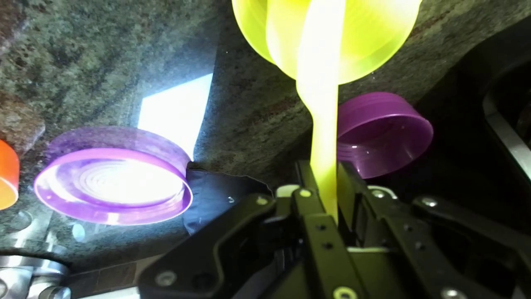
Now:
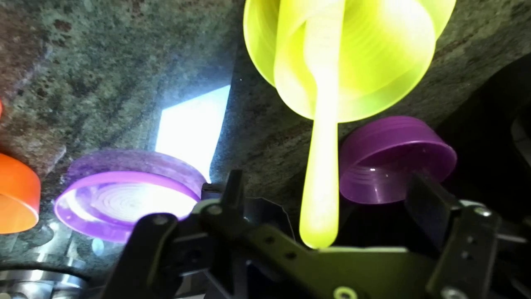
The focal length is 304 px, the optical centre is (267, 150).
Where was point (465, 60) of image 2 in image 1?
[442, 36]
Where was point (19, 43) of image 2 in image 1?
out of view
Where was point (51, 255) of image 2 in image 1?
[29, 240]
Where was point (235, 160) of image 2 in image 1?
[220, 137]
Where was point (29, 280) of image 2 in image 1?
[7, 266]
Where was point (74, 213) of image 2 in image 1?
[55, 193]
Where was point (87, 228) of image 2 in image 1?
[69, 209]
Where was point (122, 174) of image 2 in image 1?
[105, 151]
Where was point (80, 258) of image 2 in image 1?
[60, 242]
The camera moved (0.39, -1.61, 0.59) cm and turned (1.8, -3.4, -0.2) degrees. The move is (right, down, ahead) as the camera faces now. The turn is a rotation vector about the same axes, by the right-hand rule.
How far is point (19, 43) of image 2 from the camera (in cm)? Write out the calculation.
Same point in image 1: out of view, so can't triangulate
Depth by eye ≈ 22.1 cm
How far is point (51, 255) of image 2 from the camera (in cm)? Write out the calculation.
Same point in image 1: (29, 240)
Lens distortion: small
Corrected for the turn = (29, 240) rotated by (-1.8, 3.4, 0.2) degrees = (54, 246)
Parallax in y = 246 - 255 = -9 px, too small to triangulate
Depth by eye ≈ 56.1 cm
